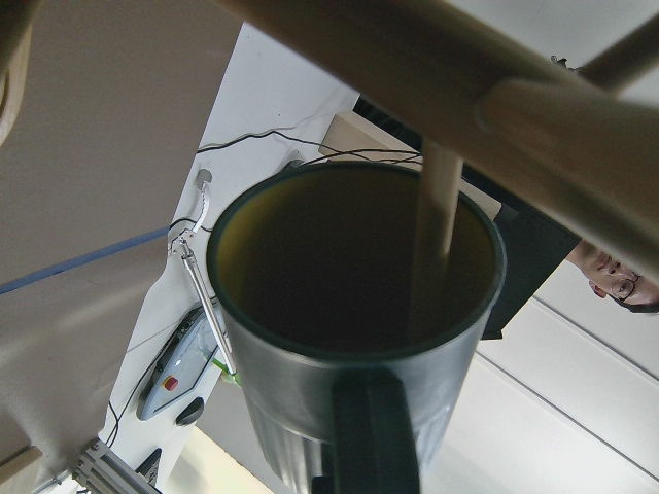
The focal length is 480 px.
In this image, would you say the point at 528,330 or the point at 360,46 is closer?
the point at 360,46

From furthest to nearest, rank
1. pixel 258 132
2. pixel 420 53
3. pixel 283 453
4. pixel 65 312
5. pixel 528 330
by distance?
pixel 528 330 → pixel 258 132 → pixel 65 312 → pixel 283 453 → pixel 420 53

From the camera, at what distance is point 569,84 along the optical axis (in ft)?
0.289

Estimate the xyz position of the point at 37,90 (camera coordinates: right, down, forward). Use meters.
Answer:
(-0.169, -0.093, 0.276)

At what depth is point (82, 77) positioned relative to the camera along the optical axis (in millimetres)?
298

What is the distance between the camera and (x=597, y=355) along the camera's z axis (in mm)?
2204

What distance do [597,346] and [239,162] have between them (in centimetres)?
206.1

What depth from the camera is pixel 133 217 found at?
1.418 feet

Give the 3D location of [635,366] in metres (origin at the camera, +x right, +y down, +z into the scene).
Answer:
(1.379, 0.529, 2.152)

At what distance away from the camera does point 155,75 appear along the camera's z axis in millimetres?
351

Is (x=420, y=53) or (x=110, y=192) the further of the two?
(x=110, y=192)

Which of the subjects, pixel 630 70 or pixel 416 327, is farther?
pixel 416 327

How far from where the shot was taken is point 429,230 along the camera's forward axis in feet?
0.424

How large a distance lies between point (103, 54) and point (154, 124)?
8.4 centimetres

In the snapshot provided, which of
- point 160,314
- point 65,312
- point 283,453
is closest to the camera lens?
point 283,453

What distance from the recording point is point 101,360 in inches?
21.48

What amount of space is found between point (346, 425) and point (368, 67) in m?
0.075

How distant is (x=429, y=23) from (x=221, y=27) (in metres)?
0.333

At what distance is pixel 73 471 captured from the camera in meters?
0.659

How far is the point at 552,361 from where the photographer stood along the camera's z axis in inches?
90.70

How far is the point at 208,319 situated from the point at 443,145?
0.918m

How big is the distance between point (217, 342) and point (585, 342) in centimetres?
184.8

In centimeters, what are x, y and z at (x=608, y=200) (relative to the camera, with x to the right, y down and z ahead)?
(4.5, -0.8, 7.7)
